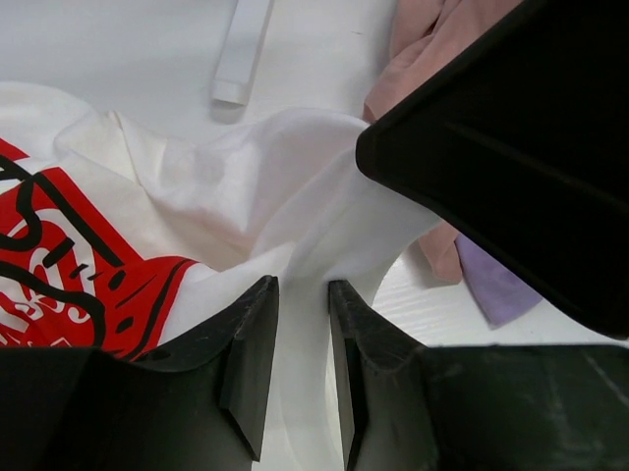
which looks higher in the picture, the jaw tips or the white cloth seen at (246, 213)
The white cloth seen at (246, 213).
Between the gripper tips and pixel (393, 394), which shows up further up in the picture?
The gripper tips.
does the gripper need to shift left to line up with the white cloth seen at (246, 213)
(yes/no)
Yes.
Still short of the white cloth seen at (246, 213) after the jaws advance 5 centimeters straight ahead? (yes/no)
Yes.
